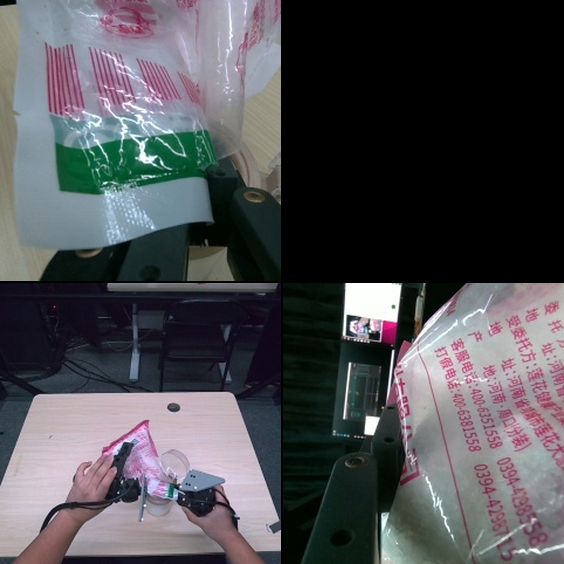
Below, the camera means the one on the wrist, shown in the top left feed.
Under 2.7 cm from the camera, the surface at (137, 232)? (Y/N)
N

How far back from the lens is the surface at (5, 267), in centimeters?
18.3

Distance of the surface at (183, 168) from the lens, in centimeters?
7.5

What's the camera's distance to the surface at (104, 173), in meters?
0.070

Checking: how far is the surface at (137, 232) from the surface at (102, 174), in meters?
0.018

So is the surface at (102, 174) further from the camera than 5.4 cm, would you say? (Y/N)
Y

